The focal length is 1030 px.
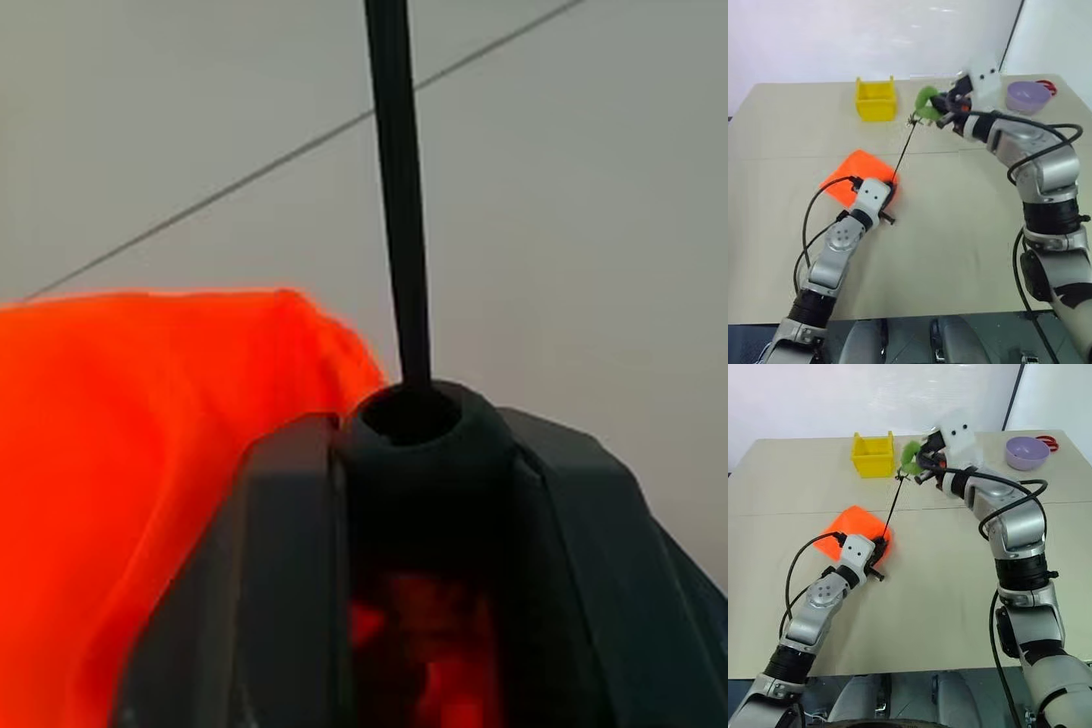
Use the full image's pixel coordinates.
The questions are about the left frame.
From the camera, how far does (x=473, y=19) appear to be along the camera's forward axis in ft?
0.89

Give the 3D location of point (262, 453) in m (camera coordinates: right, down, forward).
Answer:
(-0.009, 0.007, 0.086)

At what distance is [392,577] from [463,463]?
13 millimetres

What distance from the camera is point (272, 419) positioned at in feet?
0.37

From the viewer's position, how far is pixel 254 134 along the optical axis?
250mm

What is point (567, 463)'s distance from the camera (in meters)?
0.08

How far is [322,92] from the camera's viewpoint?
0.26 m

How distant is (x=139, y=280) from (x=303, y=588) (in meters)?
0.15

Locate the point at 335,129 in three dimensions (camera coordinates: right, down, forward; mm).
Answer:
(-7, -55, 243)

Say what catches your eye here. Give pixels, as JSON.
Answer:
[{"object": "black cord stopper", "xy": [421, 429]}]

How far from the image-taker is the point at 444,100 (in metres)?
0.24

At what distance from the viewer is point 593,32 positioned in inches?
9.89

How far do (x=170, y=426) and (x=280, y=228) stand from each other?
10.8 centimetres

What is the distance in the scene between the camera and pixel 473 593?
0.09m
